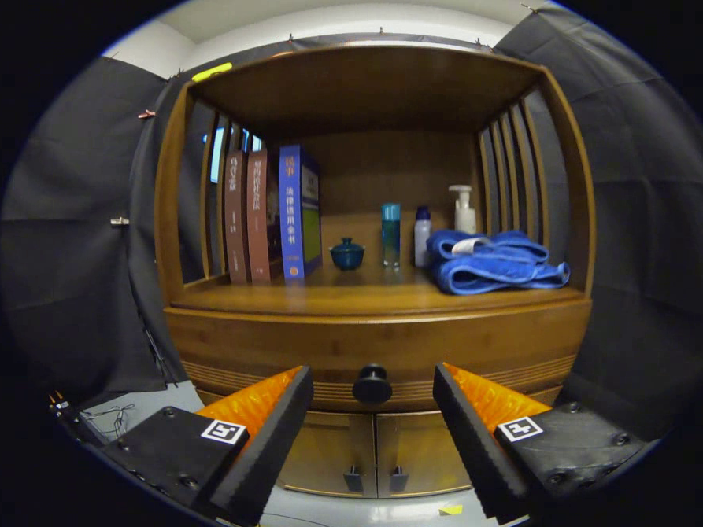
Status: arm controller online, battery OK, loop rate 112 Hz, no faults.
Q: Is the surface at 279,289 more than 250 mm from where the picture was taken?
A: yes
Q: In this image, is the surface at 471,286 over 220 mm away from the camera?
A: yes
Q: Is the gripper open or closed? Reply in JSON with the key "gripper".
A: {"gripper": "open"}
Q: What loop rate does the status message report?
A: 112 Hz
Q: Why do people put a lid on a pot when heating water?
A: A lid keeps the heat in, so the water boils faster.
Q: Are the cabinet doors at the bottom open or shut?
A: They are shut.
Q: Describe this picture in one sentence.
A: A two-fingered gripper faces a wooden cabinet whose open shelf holds thick books, a small lidded bowl, some bottles and a blue cloth, with dark fabric hung around it.
